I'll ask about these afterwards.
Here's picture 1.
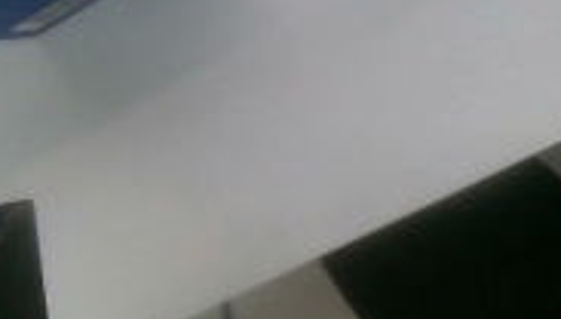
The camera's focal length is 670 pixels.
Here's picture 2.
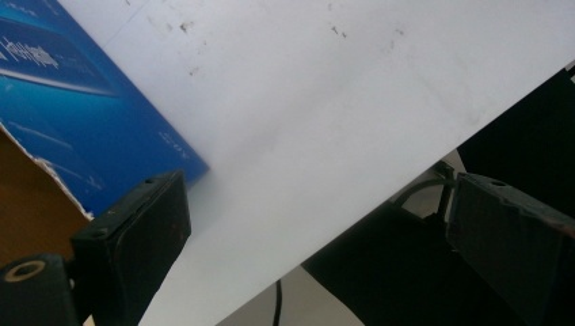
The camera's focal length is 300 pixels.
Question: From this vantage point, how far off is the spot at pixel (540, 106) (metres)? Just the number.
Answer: 0.357

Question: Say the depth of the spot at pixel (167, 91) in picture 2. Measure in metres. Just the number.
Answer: 0.276

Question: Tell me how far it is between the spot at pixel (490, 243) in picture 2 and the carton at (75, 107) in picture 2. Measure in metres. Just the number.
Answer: 0.224

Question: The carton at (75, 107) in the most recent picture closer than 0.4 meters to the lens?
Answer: yes

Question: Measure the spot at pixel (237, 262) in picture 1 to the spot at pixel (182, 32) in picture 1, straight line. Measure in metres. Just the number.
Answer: 0.097

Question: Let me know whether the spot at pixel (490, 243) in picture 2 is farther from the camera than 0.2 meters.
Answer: no

